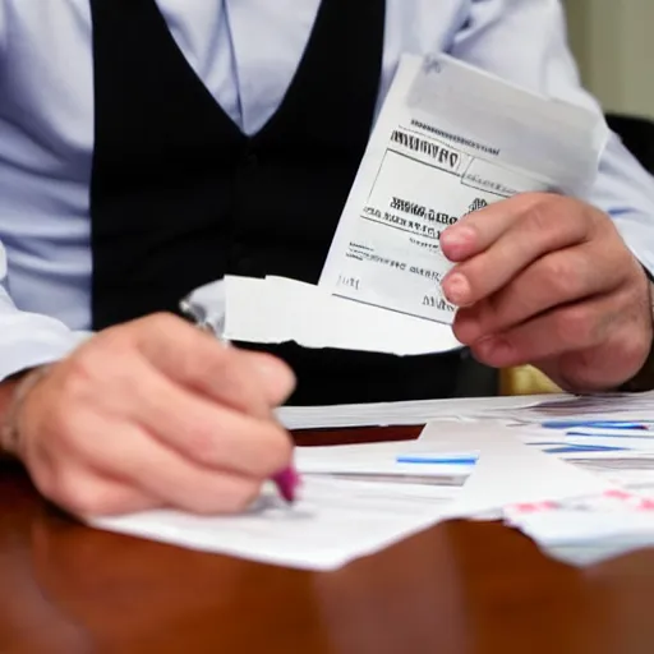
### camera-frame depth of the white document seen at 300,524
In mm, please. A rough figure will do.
593 mm.

